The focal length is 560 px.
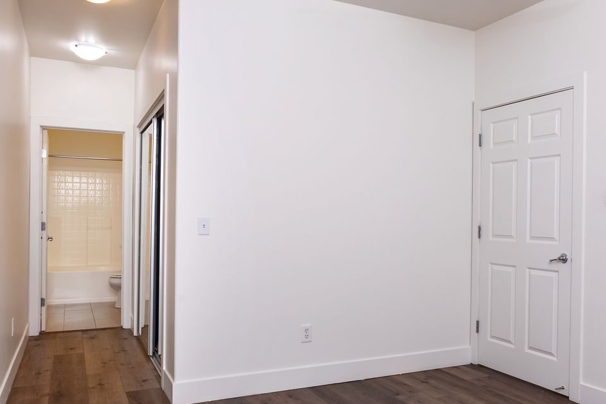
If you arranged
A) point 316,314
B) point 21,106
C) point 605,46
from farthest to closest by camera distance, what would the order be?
point 21,106 → point 316,314 → point 605,46

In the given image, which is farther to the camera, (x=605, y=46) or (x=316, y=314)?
(x=316, y=314)

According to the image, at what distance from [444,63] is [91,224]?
5.98 meters

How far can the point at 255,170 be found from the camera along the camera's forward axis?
3736 mm

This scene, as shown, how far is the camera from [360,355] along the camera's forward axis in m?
3.96

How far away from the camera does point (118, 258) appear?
27.7 ft

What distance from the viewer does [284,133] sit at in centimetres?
382

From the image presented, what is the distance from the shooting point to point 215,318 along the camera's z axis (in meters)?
3.58

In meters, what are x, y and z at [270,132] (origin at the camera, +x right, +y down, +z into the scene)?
(-0.20, -0.46, 3.78)

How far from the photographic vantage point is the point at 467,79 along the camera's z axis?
173 inches

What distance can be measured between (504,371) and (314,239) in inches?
67.8

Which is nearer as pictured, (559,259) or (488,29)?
(559,259)

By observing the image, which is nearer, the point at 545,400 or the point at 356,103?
the point at 545,400

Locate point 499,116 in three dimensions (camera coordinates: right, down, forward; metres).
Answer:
(1.49, -0.64, 4.11)

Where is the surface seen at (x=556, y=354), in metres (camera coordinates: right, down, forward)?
(1.68, 1.01, 3.52)

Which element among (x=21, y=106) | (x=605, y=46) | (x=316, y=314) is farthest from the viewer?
(x=21, y=106)

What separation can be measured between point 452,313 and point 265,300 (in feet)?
5.02

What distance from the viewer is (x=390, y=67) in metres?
4.14

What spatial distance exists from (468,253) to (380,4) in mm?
1990

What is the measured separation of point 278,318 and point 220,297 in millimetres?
422

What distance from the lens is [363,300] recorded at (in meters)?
3.99

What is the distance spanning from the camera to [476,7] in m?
3.94

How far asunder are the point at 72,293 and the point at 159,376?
14.8 ft
